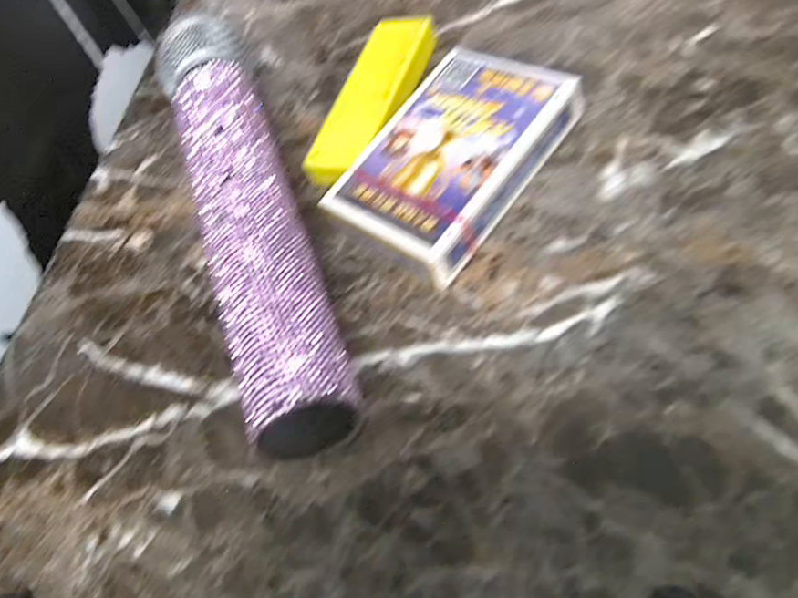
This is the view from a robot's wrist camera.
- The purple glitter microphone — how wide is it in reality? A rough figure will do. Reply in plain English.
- Close to 4 cm.
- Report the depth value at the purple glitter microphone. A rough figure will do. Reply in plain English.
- Estimated at 20 cm.
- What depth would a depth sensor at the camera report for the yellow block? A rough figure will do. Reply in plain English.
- Around 29 cm.
